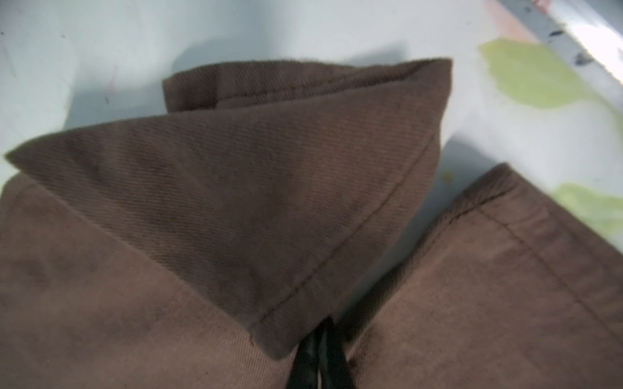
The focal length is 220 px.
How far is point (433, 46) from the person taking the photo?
83 millimetres

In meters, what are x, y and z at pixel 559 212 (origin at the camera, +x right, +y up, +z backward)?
(0.090, -0.003, -0.081)

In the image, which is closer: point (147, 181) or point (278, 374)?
point (147, 181)

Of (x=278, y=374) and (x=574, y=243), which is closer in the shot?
(x=574, y=243)

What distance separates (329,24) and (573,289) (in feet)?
0.434

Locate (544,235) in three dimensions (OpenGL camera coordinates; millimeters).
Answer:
(87, -12, -83)

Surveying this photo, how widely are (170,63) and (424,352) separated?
164 mm

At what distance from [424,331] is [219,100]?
0.422 feet

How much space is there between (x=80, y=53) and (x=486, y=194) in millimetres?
183

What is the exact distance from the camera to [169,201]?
84 millimetres

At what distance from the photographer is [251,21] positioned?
8.9cm

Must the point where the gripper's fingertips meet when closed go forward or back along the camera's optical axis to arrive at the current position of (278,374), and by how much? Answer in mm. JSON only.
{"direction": "forward", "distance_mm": 18}

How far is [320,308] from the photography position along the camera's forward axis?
3.40 inches

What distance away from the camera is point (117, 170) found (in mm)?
81

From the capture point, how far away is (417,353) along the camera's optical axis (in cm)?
9.8

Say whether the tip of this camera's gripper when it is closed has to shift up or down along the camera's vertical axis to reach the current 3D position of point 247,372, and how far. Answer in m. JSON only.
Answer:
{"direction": "down", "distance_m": 0.032}

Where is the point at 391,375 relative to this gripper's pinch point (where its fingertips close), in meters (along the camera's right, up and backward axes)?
(0.037, -0.026, -0.009)

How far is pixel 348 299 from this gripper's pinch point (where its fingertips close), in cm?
2.0

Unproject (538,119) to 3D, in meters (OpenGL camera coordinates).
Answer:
(0.084, 0.030, -0.083)

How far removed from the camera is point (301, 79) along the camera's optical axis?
8.7 cm

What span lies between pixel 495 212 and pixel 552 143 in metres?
0.033

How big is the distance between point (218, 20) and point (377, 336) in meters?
0.146

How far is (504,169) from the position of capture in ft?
0.270

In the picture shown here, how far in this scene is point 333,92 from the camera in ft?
0.283
